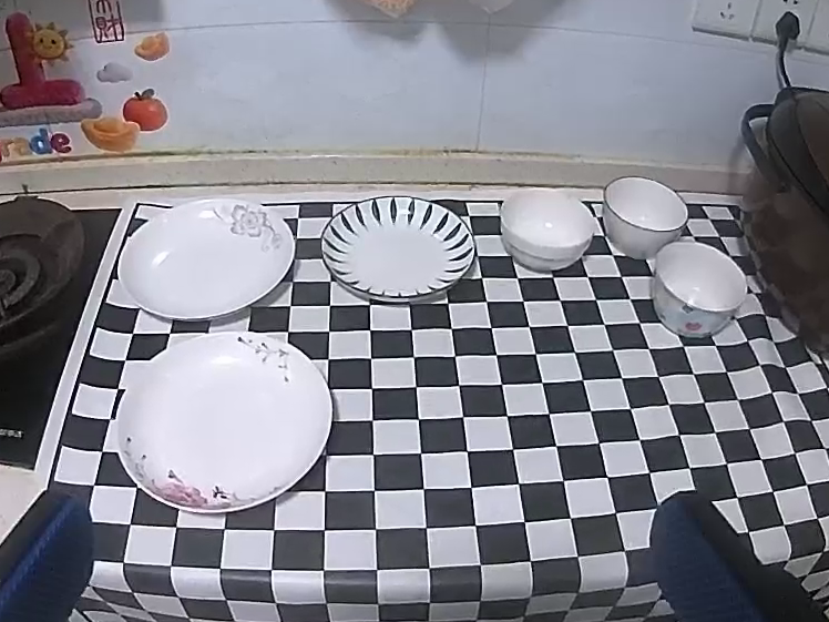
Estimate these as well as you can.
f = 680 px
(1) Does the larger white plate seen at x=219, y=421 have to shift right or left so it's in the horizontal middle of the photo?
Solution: right
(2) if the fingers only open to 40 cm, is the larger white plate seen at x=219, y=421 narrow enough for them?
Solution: yes
